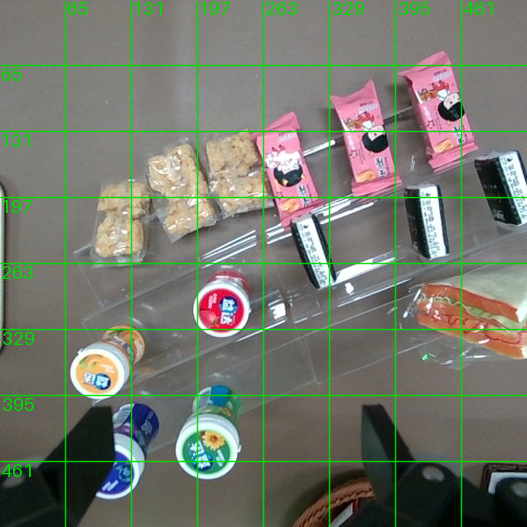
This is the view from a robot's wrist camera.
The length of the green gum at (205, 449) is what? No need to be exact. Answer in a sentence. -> The longest measurement of the green gum at (205, 449) is around 92 millimetres.
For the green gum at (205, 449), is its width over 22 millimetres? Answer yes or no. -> yes
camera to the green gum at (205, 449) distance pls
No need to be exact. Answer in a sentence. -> The estimated depth of the green gum at (205, 449) from the camera is 370 millimetres.
